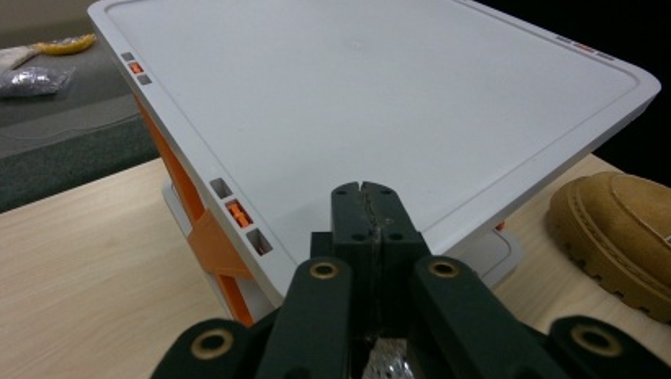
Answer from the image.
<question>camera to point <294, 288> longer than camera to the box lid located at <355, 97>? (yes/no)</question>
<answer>No</answer>
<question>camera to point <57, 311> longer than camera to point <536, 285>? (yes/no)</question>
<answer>No</answer>
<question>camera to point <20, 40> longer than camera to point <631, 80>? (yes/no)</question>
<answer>Yes</answer>
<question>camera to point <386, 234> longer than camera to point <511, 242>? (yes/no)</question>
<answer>No</answer>
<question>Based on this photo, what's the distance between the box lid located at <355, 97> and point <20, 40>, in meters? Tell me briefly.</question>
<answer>About 1.424 m apart.</answer>
